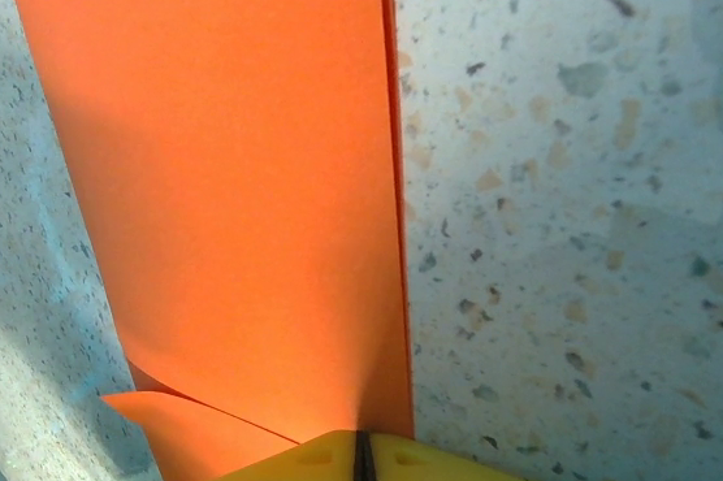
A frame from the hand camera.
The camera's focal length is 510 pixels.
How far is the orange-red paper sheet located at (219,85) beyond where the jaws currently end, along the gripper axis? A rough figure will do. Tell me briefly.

2 centimetres.

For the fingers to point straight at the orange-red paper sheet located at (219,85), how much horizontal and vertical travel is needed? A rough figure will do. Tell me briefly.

3 centimetres to the left and 6 centimetres up, roughly.

